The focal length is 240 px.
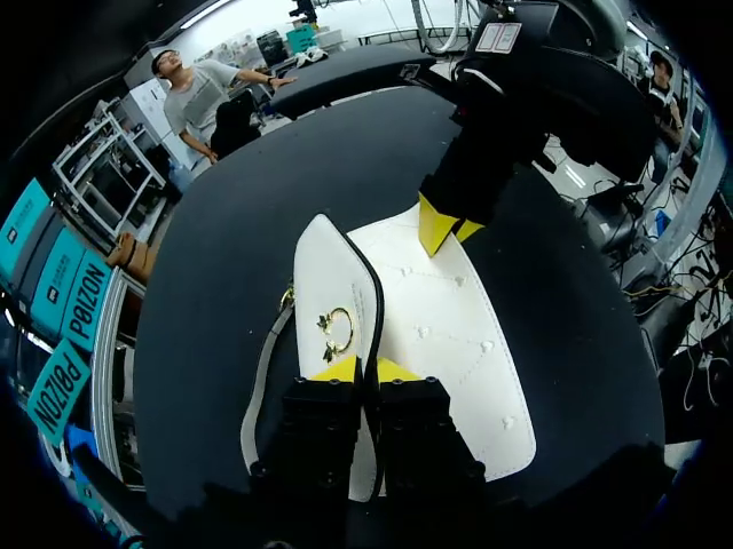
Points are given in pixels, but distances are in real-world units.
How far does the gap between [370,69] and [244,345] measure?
1.00m

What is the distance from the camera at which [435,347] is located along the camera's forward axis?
0.14 meters

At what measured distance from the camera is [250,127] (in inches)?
43.88

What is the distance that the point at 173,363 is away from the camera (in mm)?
234

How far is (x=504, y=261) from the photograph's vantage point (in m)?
0.20

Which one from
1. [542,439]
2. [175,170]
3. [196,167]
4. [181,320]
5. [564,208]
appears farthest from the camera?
[196,167]

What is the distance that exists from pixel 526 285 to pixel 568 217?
4.48 inches

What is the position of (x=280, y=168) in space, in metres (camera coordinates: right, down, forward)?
(-0.152, -0.183, 0.383)

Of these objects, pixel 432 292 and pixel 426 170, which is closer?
pixel 432 292

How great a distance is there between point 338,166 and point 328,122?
0.644ft

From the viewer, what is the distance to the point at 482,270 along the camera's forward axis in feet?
0.65

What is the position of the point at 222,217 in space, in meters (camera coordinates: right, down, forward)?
(-0.247, -0.094, 0.359)

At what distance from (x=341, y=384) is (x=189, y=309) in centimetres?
30.0

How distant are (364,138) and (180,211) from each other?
1.553ft

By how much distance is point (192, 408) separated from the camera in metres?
0.20

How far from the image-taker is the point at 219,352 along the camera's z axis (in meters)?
0.22

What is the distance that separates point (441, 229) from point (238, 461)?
0.27 m

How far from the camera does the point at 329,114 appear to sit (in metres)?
0.47

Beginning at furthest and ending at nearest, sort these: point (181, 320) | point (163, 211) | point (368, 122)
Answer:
1. point (163, 211)
2. point (368, 122)
3. point (181, 320)

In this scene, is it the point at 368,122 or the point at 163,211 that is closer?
the point at 368,122

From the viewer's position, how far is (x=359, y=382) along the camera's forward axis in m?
0.10

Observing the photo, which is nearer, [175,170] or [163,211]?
[175,170]

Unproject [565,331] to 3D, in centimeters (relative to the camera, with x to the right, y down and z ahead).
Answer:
(16.7, 5.0, 14.8)
